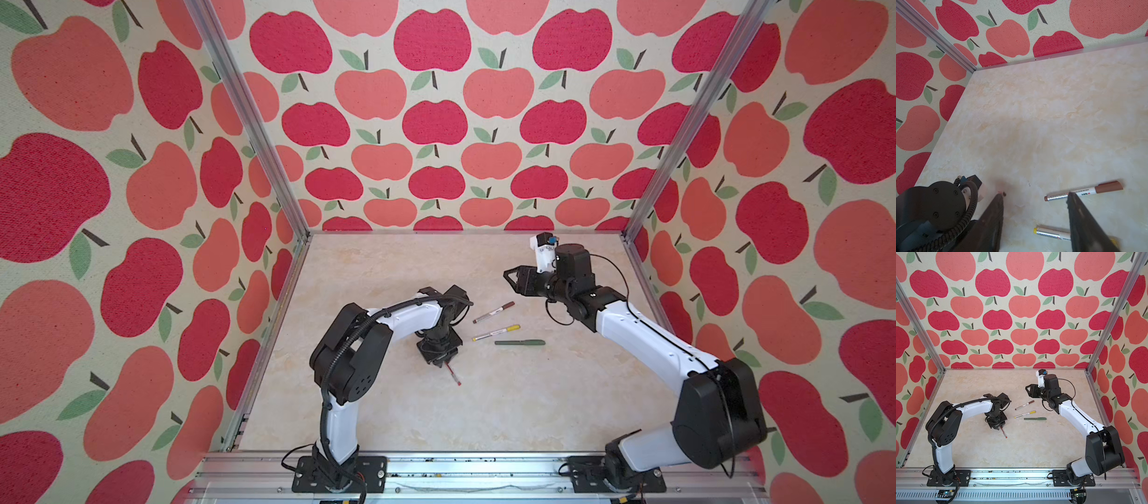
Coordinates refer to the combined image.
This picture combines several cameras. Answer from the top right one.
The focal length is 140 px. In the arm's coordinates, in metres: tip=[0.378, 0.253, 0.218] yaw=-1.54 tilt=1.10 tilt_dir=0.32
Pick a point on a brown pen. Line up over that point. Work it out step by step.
Brown pen: at (1084, 191)
Spot straight below the gripper: (1091, 207)
Error right in the image ≈ -0.006 m
Error up in the image ≈ 0.023 m
Image right, in the arm's axes = (cos(yaw), sin(yaw)) = (cos(-1.54), sin(-1.54)) = (0.031, -1.000)
Image up, in the arm's axes = (-sin(yaw), cos(yaw)) = (1.000, 0.031)
Move = error right × image right + error up × image up = -0.006 × (0.031, -1.000) + 0.023 × (1.000, 0.031) = (0.023, 0.007) m
Target = tip + move = (0.378, 0.253) + (0.023, 0.007) = (0.401, 0.260) m
Length of the move = √(0.023² + 0.007²) = 0.024 m
Lined up before moving (within 0.02 m)? 0.024 ≥ 0.02, so no
